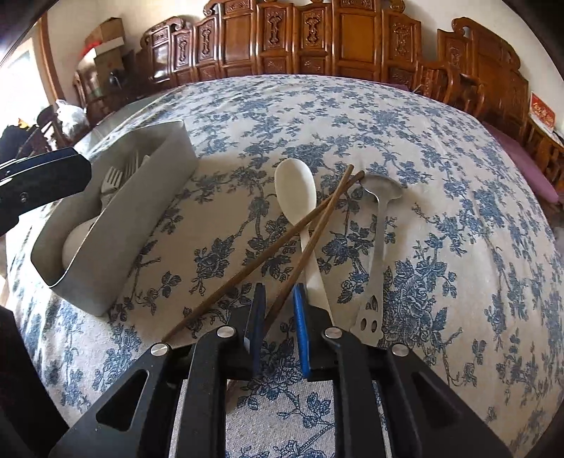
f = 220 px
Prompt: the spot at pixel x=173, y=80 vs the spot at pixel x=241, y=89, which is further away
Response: In terms of distance to the camera, between the spot at pixel x=173, y=80 and the spot at pixel x=241, y=89 the larger belongs to the spot at pixel x=173, y=80.

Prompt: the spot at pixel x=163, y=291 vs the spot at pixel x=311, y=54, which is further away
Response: In terms of distance to the camera, between the spot at pixel x=163, y=291 and the spot at pixel x=311, y=54 the larger belongs to the spot at pixel x=311, y=54.

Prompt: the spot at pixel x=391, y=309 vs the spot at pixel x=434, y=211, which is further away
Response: In terms of distance to the camera, between the spot at pixel x=391, y=309 and the spot at pixel x=434, y=211 the larger belongs to the spot at pixel x=434, y=211.

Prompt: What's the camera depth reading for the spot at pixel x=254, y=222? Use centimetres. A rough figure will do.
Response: The distance between the lens and the spot at pixel x=254, y=222 is 17 cm.

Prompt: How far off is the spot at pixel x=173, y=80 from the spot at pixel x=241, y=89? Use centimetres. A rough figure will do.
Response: As the crow flies, the spot at pixel x=241, y=89 to the spot at pixel x=173, y=80 is 133 cm.

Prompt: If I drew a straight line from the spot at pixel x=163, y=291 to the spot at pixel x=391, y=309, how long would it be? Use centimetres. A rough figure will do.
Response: The estimated distance from the spot at pixel x=391, y=309 to the spot at pixel x=163, y=291 is 16 cm.

